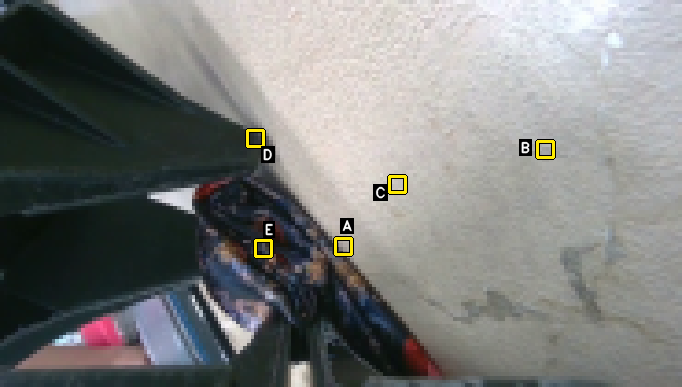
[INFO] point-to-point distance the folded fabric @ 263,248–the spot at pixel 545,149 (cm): 8.5
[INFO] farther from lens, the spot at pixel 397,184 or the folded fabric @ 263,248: folded fabric @ 263,248
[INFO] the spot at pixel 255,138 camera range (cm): 14.0
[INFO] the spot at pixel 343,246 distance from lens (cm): 13.2
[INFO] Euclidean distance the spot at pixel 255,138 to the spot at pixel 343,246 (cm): 4.1
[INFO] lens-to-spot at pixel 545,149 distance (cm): 7.1
